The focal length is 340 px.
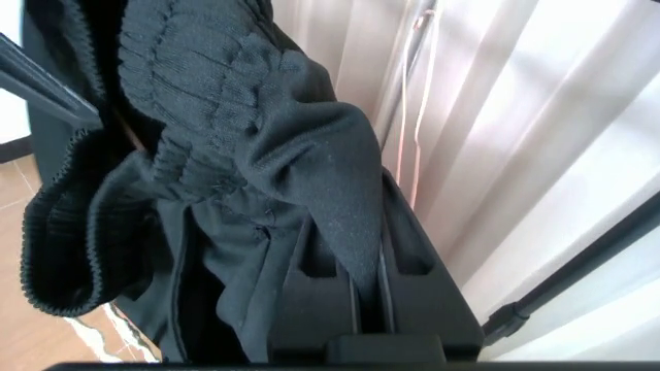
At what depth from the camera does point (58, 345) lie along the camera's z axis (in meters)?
1.076

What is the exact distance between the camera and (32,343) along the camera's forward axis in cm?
107.0

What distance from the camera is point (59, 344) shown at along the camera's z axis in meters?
1.077

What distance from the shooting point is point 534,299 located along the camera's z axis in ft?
1.265
